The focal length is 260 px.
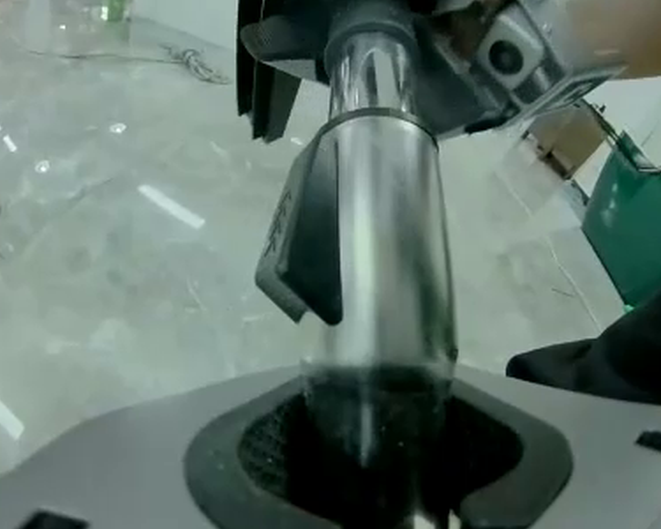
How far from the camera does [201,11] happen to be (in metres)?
0.73

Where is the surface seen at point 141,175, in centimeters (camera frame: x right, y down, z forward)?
(-30.3, -13.2, 37.2)

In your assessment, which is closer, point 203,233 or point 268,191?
point 203,233

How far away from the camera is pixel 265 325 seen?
32.3 cm

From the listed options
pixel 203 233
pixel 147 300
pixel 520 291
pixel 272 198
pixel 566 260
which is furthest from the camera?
pixel 566 260

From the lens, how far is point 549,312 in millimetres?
561

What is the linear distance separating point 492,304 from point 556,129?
3120 mm

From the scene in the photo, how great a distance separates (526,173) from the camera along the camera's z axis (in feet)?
4.40

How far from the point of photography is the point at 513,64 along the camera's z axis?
0.08 m

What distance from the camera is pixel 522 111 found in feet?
0.33

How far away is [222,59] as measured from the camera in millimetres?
738

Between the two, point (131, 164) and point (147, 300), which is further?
point (131, 164)

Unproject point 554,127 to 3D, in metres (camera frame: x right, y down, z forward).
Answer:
(2.500, -1.510, 2.116)

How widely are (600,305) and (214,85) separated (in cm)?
149.9

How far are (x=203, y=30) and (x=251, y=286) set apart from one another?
1116mm

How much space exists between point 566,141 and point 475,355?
3.16 meters

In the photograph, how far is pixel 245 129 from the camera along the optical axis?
0.54 metres
